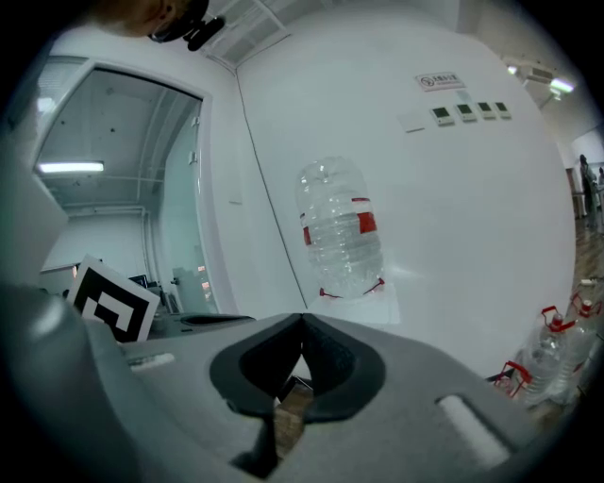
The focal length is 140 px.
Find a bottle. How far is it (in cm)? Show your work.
Position in the image: (334, 205)
Endpoints: (303, 237), (374, 219)
Size in pixels = sqrt((374 - 303)**2 + (237 - 219)**2) = 73 px
Real size ~ 22.5 cm
Depth = focal length * real size / size in pixels = 140 * 22.5 / 73 = 43.2 cm
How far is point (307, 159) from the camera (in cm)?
66.1
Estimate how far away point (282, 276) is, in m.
0.799
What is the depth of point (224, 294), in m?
0.688
